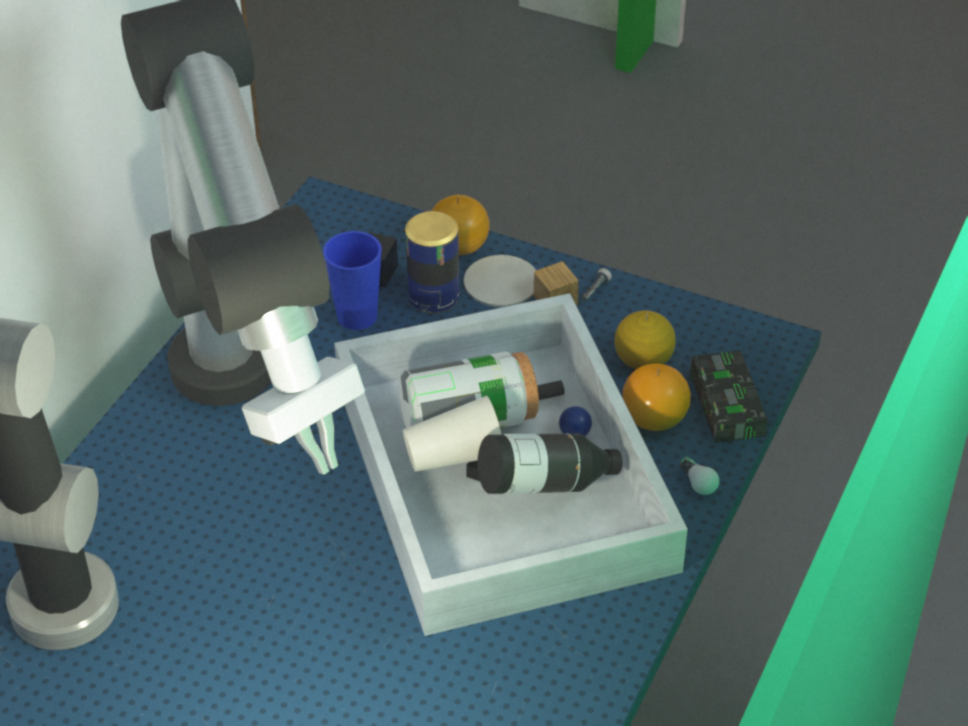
**Give me the depth of the cube at pixel 555,282. Use meters.**
2.37m

**What is the distance between the camera and the ball at pixel 575,421, in meters?**
2.20m

**Guess how far the cup at pixel 451,436 is from the lens. Use meters.**
2.10m

